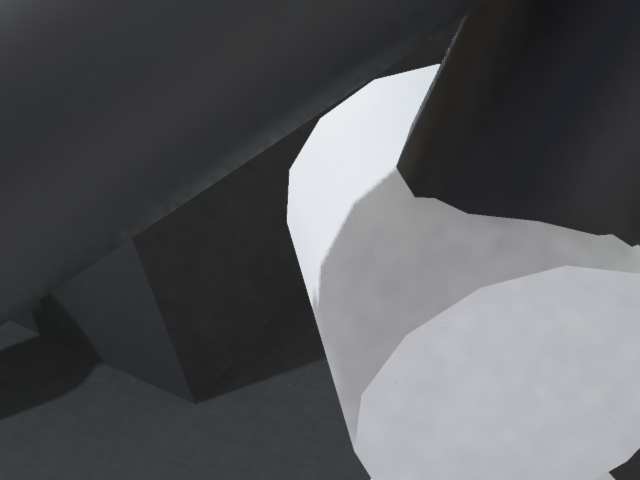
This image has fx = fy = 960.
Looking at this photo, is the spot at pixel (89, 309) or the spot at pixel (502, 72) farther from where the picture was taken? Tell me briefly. The spot at pixel (89, 309) lies farther out.
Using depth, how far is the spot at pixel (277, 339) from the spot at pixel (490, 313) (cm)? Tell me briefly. Just about 33.9 cm.
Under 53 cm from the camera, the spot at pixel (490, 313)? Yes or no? yes
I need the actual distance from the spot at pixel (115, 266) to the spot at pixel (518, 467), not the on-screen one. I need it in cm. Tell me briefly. ~27.0 cm
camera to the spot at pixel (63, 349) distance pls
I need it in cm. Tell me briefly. About 59.8 cm.
